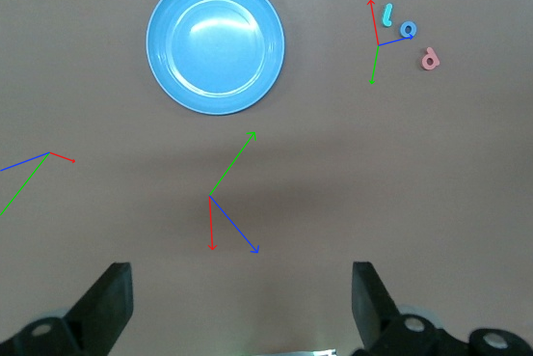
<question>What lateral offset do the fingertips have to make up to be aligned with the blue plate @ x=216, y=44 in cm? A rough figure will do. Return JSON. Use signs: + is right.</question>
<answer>{"right_cm": -7}</answer>
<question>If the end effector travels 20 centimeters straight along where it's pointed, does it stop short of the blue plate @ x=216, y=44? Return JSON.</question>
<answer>{"answer": true}</answer>
